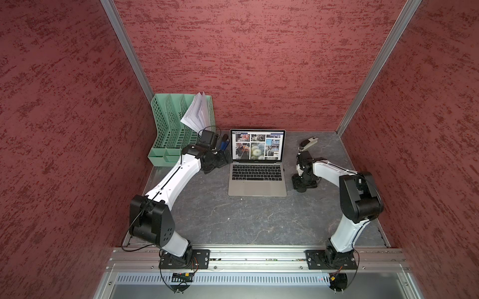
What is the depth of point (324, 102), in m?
1.089
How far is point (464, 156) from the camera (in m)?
0.557
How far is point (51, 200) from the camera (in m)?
0.522
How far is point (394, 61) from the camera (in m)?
0.821
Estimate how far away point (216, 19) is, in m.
0.760
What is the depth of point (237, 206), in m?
0.905
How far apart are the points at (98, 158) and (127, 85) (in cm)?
37.6
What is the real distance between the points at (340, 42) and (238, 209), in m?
0.923
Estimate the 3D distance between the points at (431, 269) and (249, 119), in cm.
105.1
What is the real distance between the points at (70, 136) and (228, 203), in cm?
66.2
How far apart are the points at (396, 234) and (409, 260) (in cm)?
10.1
